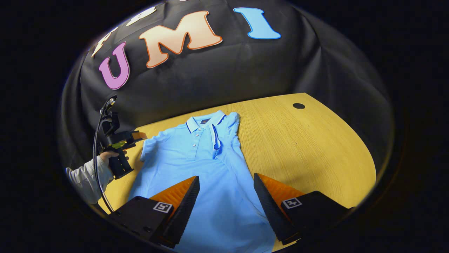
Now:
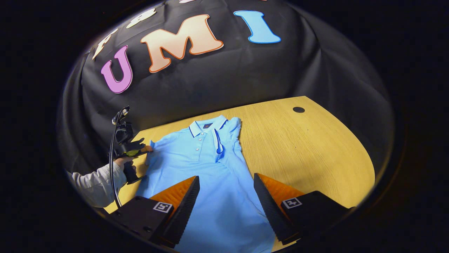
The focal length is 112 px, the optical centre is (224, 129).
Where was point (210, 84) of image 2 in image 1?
[208, 79]
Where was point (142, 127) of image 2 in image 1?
[139, 123]
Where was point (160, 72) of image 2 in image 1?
[157, 68]
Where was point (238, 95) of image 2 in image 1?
[236, 91]
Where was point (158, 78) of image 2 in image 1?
[155, 73]
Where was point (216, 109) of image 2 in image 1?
[214, 104]
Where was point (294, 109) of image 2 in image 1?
[294, 105]
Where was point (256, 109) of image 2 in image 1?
[255, 104]
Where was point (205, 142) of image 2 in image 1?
[203, 138]
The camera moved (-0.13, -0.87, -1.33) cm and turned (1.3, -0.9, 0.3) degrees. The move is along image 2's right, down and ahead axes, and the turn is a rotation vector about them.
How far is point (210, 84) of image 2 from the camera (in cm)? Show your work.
Same point in image 1: (208, 79)
Lens distortion: too large to triangulate
Estimated depth ~ 46.4 cm
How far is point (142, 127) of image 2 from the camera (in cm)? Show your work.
Same point in image 1: (139, 123)
Lens distortion: too large to triangulate
Estimated depth ~ 58.7 cm
